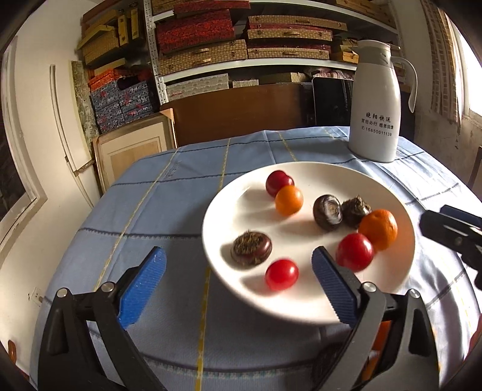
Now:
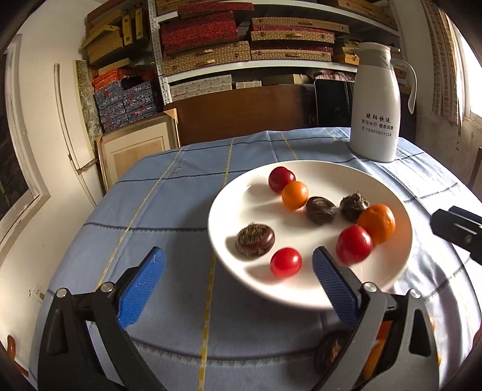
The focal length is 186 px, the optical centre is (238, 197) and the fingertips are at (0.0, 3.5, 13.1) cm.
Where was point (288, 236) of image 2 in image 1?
[286, 245]
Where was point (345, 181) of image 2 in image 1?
[345, 184]
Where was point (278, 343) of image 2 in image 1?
[276, 356]
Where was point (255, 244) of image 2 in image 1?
[251, 253]
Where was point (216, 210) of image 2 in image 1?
[210, 215]
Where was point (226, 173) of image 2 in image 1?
[222, 175]
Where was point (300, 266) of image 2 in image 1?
[297, 277]
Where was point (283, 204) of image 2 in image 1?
[277, 210]
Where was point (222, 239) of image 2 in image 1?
[217, 247]
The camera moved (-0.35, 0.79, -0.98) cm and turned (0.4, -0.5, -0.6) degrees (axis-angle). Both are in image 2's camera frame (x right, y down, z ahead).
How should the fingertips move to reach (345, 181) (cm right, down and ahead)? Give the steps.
Match in image 1: (345, 184)
Lens distortion: too large to triangulate
Depth ≈ 26.7 cm
Right of the camera ≈ 17.5 cm
Down from the camera ≈ -2.6 cm
From the fingertips = (right, down, depth) − fingertips = (17.5, -2.6, 26.7) − (0.0, 3.5, 13.1) = (17.5, -6.1, 13.6) cm
Would closing now pinch that exact spot? no
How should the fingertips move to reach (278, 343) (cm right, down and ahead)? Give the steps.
Match in image 1: (276, 356)
Lens distortion: too large to triangulate
Depth ≈ 11.7 cm
Right of the camera ≈ 3.4 cm
Down from the camera ≈ 12.3 cm
From the fingertips = (right, down, depth) − fingertips = (3.4, 12.3, 11.7) − (0.0, 3.5, 13.1) = (3.4, 8.8, -1.4) cm
Would closing now pinch that exact spot? no
